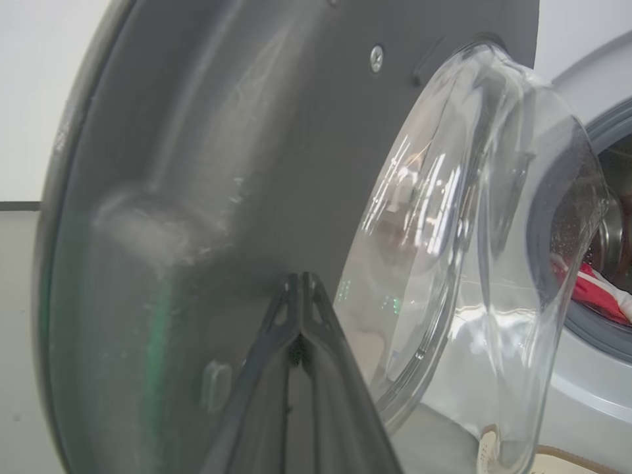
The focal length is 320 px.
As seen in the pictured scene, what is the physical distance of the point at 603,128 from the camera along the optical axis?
1.205ft

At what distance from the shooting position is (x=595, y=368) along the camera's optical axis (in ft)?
1.419

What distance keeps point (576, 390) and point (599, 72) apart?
40.9 centimetres

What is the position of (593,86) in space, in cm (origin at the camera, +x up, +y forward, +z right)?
(16.6, 36.4, 30.6)

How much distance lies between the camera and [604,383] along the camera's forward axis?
1.406 feet

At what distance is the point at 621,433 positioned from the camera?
1.363 feet

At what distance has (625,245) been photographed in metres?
0.634

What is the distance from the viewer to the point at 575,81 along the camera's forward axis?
1.223 feet

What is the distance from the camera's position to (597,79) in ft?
1.183

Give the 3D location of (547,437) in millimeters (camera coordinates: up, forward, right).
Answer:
(-306, 476, 354)

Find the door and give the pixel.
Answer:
(193,132)

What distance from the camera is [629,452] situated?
415 mm
